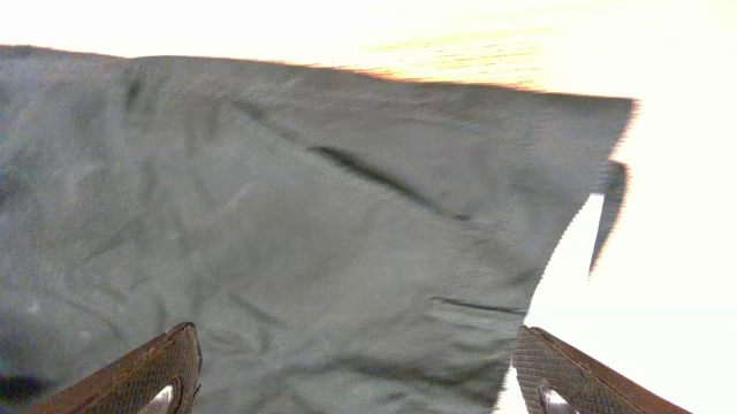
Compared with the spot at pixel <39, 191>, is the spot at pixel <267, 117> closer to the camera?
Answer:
yes
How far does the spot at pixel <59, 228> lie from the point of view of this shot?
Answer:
0.267m
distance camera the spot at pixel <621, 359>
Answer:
0.211m
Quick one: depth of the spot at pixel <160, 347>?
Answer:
0.075m
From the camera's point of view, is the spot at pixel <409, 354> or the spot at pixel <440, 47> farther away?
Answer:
the spot at pixel <409, 354>
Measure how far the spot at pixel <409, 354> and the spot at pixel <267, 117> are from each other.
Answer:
0.169m
